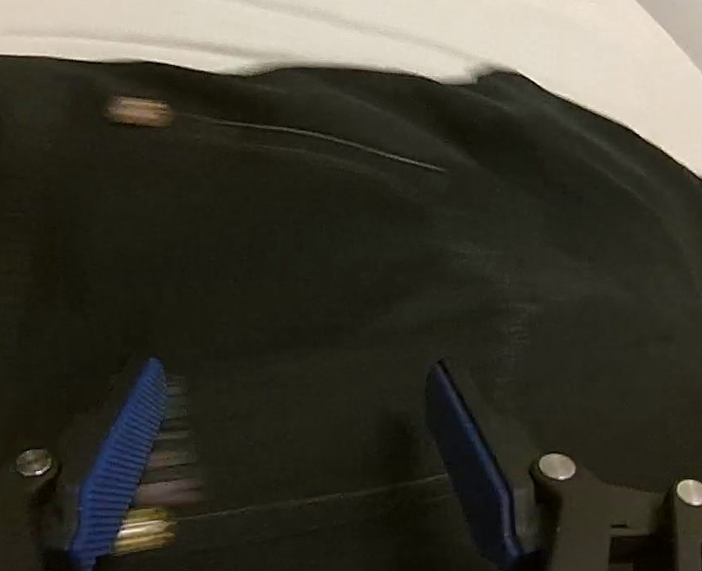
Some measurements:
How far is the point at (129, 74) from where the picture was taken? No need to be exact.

15 cm

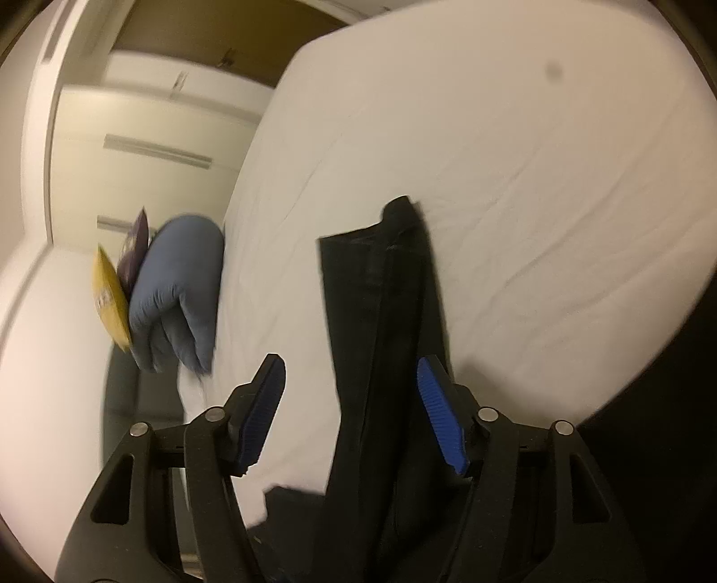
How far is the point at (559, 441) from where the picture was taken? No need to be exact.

6 cm

